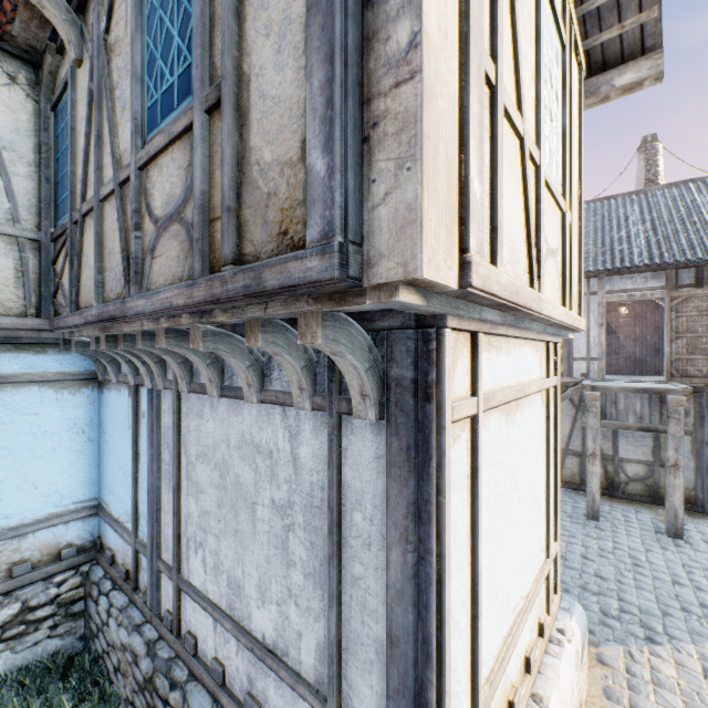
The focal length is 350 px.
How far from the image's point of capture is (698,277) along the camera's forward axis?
836 cm

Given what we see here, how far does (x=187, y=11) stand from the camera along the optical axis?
1.98 m

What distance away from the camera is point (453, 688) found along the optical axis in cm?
182

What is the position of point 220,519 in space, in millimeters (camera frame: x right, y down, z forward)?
(-1076, 1335, 2857)

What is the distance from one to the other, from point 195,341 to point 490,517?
218 cm

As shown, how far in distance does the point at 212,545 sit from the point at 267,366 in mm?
1667

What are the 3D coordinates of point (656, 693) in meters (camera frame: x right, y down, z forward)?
(3.35, 3.75, 3.92)

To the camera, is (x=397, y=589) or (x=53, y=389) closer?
(x=397, y=589)

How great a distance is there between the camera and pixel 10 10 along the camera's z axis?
3270 millimetres

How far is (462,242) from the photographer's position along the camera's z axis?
138cm

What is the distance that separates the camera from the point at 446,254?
1.30 m

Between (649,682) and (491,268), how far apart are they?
220 inches

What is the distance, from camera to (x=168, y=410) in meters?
3.45

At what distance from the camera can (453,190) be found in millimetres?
1347

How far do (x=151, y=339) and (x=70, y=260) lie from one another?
140 centimetres

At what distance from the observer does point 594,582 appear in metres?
5.82

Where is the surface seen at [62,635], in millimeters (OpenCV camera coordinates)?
(-3567, 3445, 4332)

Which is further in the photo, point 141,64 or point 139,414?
point 139,414

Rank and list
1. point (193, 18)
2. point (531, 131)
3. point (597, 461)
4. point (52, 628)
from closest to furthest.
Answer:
1. point (193, 18)
2. point (531, 131)
3. point (52, 628)
4. point (597, 461)

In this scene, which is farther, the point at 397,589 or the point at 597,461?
the point at 597,461

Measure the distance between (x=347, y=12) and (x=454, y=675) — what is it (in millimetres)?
2977

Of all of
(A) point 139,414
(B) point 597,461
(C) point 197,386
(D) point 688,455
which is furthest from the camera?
(D) point 688,455

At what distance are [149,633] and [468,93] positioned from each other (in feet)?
16.3
